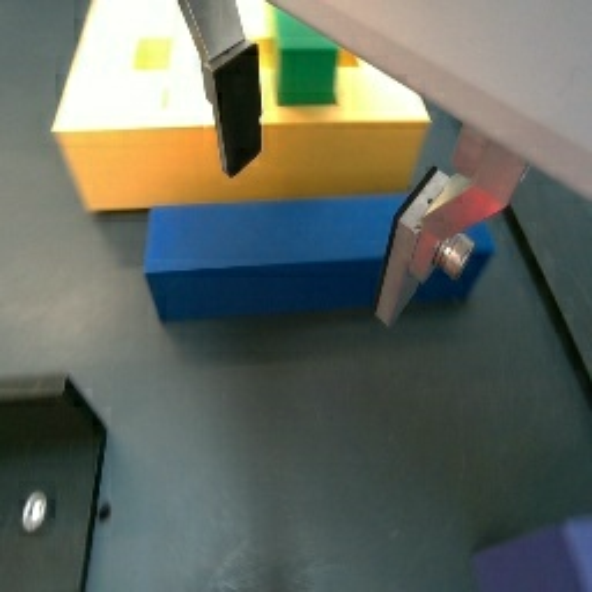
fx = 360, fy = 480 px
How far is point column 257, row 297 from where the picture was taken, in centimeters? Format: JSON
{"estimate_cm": 21.3}
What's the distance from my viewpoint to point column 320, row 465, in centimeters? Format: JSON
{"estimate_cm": 18.7}
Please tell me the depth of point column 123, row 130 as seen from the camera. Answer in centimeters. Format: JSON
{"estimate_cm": 21.2}
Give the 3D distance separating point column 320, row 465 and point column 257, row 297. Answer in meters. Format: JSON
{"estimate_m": 0.079}
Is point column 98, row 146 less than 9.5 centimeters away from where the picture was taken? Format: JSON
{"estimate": false}
